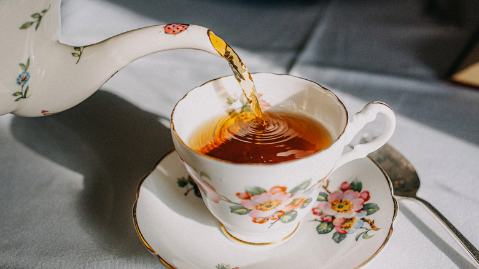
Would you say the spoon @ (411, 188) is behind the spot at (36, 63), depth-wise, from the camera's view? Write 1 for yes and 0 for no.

1

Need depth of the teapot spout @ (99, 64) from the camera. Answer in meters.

0.222

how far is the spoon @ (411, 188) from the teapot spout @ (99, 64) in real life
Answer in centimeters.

17.1

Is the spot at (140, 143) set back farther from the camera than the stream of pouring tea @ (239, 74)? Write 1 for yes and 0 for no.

1

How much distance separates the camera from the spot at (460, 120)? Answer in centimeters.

30.6

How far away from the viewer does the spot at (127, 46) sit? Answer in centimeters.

21.7

